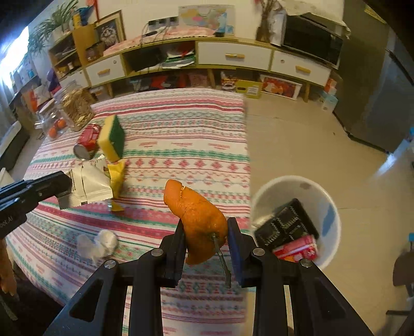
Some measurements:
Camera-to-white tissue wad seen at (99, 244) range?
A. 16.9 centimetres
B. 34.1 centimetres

A.

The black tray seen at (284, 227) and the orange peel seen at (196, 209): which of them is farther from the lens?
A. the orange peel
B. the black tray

B.

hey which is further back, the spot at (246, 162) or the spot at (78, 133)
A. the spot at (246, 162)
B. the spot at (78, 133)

B.

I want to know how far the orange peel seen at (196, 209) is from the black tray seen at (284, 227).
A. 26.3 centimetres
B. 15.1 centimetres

A.

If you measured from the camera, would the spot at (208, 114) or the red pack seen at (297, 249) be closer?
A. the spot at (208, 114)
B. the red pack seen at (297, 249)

B.

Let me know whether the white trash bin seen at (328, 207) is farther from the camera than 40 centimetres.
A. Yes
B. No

B.

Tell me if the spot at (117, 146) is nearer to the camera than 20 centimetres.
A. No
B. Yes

A.

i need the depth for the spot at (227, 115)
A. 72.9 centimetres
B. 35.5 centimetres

B.

